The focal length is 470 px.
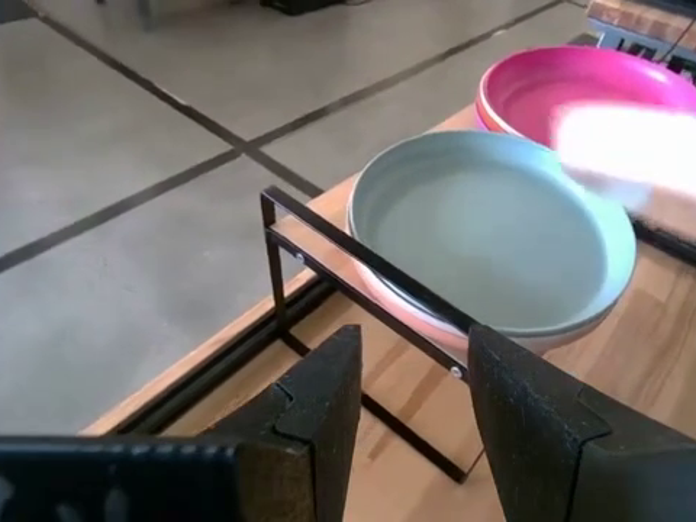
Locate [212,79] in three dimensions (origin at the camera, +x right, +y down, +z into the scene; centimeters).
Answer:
(-75.9, -102.6, 269.9)

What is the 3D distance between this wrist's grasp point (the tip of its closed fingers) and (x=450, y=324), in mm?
145

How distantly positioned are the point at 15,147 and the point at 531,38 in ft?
11.272

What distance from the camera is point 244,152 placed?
219.8 centimetres

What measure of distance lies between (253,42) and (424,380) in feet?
10.339

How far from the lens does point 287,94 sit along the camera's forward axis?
2.638m

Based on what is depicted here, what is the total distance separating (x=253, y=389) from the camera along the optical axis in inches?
16.15

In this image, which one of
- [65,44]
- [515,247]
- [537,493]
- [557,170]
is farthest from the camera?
[65,44]

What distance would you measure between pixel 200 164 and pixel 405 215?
195.4 centimetres

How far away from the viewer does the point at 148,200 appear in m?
1.913

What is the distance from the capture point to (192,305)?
154.2 cm

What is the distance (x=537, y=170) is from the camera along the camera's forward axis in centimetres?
34.7

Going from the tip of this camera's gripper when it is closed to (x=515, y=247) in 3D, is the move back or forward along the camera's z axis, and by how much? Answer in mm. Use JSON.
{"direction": "forward", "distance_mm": 206}

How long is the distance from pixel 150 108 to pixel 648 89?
245.2cm

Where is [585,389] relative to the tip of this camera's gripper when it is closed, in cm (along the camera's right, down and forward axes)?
(2.0, 0.0, -3.8)

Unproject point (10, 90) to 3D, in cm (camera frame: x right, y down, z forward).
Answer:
(-168.1, -85.2, 244.7)

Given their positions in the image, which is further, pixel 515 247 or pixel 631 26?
pixel 631 26

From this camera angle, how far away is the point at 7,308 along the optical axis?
150.5 centimetres

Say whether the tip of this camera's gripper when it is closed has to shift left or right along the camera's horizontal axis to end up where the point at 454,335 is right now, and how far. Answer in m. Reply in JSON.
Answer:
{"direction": "right", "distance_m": 0.041}

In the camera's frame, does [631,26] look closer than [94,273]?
Yes

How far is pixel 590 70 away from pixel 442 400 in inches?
14.17

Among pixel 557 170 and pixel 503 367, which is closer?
pixel 503 367

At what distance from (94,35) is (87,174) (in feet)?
4.941

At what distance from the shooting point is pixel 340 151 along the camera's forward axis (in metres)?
2.263

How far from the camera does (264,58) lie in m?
2.932

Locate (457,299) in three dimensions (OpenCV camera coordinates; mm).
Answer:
(68, 24, 288)

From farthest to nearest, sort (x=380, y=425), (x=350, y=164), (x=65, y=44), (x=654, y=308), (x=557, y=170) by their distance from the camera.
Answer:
(x=65, y=44) > (x=350, y=164) > (x=654, y=308) > (x=380, y=425) > (x=557, y=170)
